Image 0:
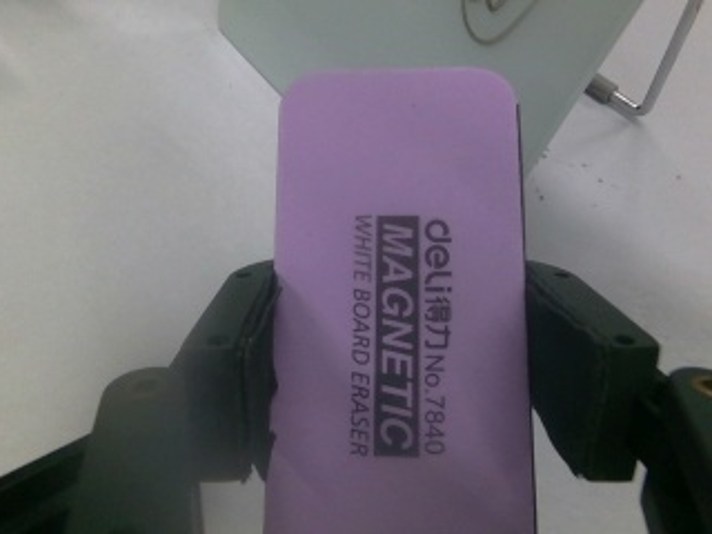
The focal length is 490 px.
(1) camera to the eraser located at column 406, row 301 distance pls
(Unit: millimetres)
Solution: 82 mm, roughly.
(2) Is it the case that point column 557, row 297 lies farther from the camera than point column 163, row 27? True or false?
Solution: False
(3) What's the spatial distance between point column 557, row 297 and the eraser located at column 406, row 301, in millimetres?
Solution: Roughly 25 mm in a straight line.
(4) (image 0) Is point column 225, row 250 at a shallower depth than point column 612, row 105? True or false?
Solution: True
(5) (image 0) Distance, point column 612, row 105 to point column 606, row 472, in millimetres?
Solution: Close to 228 mm.
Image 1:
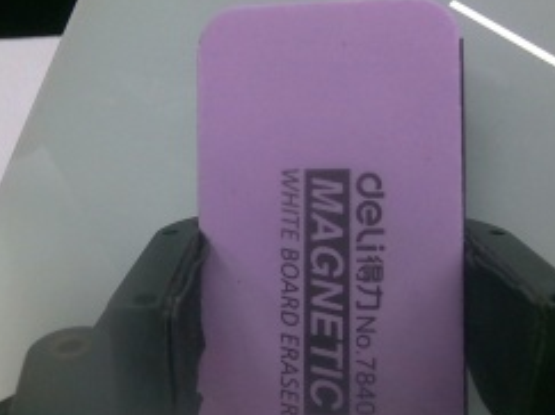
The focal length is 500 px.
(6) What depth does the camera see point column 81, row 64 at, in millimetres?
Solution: 210 mm or so.
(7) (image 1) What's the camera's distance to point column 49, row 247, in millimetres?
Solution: The camera is 215 mm from point column 49, row 247.
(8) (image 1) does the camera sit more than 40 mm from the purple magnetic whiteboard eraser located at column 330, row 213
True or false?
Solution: True
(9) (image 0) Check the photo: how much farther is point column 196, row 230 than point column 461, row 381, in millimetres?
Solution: Around 127 mm, I think.
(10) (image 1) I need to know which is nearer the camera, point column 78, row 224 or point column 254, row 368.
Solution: Point column 254, row 368 is the nearer one.
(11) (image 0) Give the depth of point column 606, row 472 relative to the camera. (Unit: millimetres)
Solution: Depth: 71 mm.
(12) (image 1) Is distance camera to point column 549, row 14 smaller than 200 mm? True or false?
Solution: True
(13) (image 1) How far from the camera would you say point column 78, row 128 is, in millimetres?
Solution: Approximately 207 mm.
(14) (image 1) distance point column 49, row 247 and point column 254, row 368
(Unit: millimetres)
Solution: Best guess: 162 mm.
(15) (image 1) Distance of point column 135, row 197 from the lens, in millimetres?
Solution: Roughly 182 mm.
